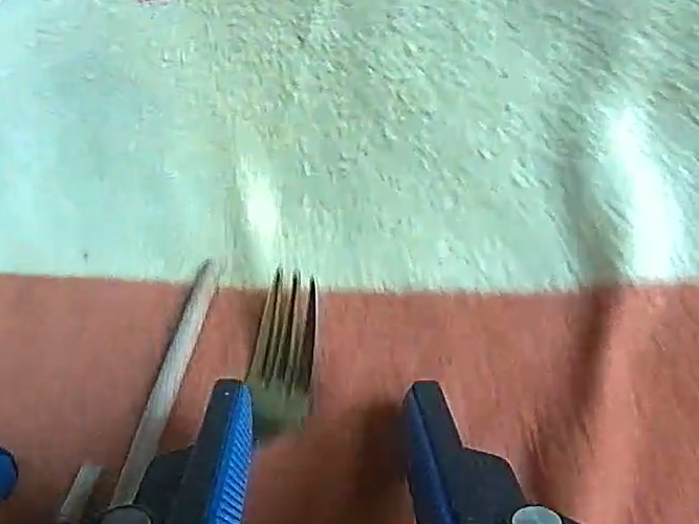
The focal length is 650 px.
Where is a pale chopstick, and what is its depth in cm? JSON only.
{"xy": [161, 399], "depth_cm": 15.8}
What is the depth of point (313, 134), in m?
0.162
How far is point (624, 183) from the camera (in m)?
0.126
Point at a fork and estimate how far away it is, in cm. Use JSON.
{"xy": [284, 352], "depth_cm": 15.2}
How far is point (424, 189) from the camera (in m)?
0.148
